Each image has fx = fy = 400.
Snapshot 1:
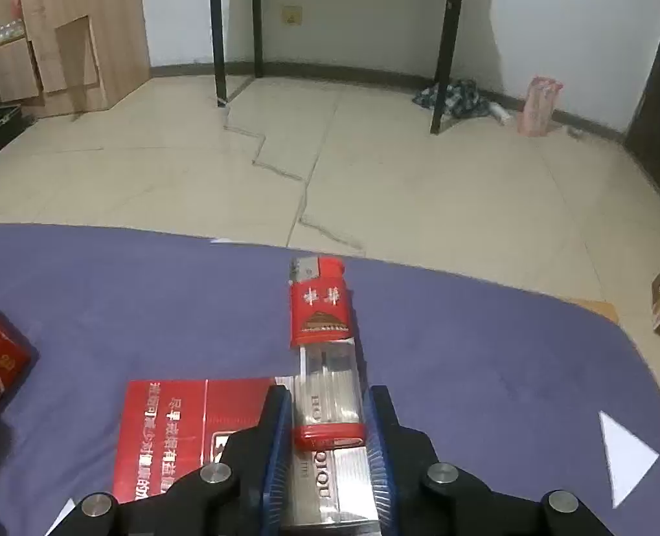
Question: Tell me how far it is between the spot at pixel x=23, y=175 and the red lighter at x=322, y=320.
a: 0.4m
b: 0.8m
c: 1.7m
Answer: c

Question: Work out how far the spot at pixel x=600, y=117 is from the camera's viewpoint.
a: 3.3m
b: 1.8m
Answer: b

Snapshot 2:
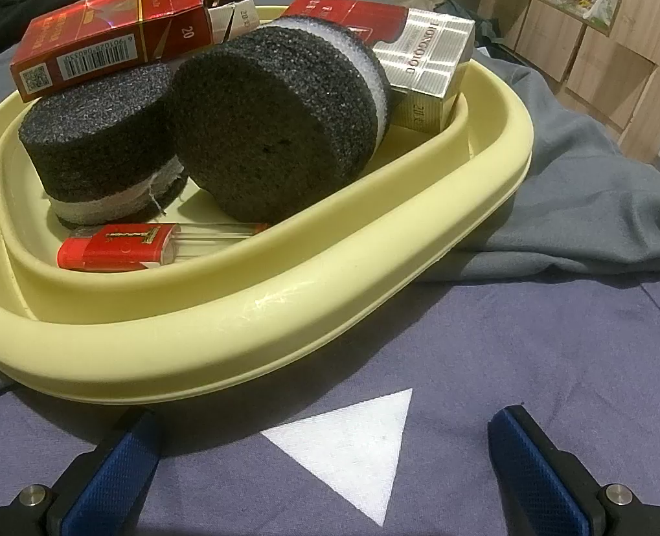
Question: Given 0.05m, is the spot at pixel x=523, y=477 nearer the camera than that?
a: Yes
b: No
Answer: b

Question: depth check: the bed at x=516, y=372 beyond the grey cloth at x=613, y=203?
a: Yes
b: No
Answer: b

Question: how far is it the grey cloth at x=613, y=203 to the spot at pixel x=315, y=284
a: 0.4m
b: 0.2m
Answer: b

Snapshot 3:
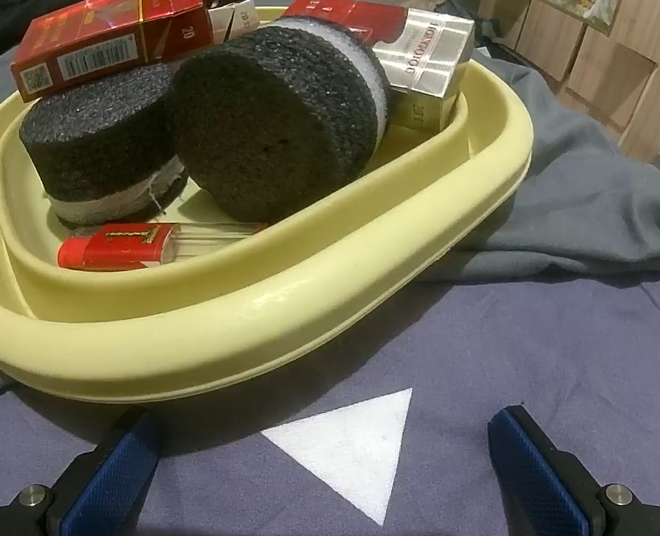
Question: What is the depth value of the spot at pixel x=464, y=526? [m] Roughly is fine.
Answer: 0.1m

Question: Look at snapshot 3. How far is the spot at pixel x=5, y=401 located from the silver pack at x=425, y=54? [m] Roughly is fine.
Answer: 0.2m

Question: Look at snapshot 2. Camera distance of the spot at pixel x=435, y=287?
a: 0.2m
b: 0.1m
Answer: a

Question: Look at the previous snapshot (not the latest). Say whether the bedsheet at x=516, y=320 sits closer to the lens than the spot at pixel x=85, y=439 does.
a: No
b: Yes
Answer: a

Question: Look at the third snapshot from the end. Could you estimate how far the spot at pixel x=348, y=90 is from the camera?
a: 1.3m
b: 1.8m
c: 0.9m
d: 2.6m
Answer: b

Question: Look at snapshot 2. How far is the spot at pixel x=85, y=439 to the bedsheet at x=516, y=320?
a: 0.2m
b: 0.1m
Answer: a

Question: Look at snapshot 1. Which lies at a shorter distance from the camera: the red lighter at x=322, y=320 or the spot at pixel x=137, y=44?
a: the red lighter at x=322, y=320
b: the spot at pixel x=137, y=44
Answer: a

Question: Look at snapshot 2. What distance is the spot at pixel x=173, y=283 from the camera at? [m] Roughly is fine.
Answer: 0.1m

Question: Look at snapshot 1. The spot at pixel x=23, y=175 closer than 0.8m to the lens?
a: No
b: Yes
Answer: a

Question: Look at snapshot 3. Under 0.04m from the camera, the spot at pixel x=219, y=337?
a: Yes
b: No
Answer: b

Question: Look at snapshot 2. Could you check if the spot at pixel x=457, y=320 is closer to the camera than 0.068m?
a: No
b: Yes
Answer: a

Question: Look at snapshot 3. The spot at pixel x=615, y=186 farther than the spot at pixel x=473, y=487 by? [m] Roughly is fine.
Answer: 0.1m

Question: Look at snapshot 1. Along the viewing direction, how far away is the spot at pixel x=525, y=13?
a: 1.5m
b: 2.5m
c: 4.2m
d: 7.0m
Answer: a

